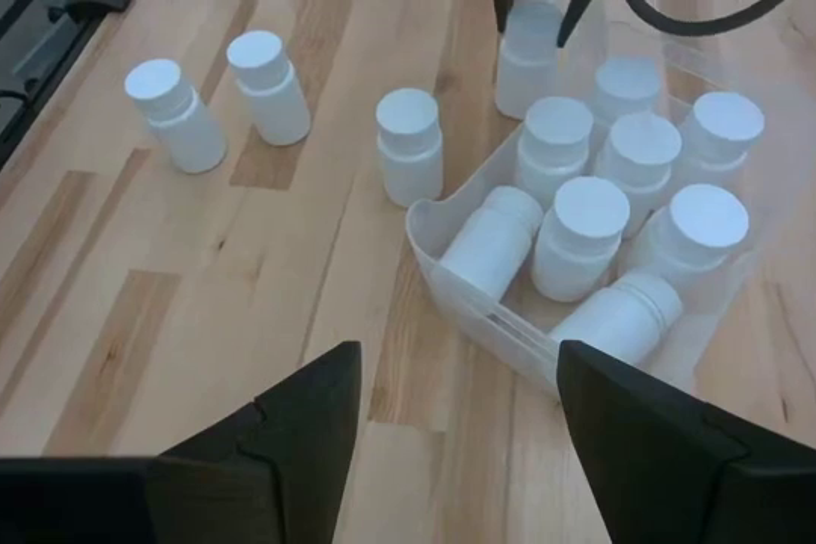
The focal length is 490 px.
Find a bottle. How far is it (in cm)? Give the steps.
Location: (162, 92)
Endpoints: (151, 132), (200, 100)
Size in pixels = √((200 - 151)² + (132 - 100)²) = 59 px
Actual size ≈ 3.7 cm
Depth = focal length × actual size / size in pixels = 490 × 3.7 / 59 = 30.7 cm
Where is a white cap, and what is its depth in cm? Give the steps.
Location: (259, 62)
Endpoints: (246, 34), (273, 87)
Size in pixels = √((273 - 246)² + (87 - 34)²) = 59 px
Actual size ≈ 3.8 cm
Depth = focal length × actual size / size in pixels = 490 × 3.8 / 59 = 31.6 cm
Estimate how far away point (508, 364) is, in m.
0.273
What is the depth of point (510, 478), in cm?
25.1
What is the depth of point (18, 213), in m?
0.351
